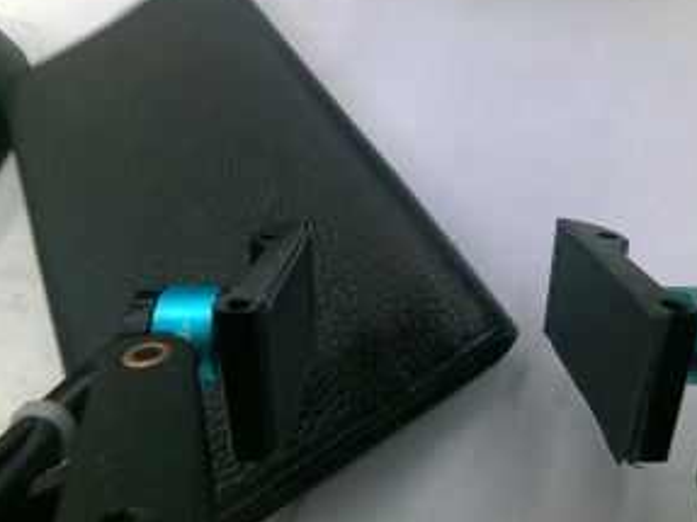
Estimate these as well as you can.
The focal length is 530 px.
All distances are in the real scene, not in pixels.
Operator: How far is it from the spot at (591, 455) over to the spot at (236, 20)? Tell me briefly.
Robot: My estimate is 6.6 inches.
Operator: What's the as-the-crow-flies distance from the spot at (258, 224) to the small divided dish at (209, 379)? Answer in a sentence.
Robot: No small divided dish in view, so I can't say.
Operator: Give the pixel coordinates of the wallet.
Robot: (236, 171)
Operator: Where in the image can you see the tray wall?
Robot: The camera can't see the tray wall from here.
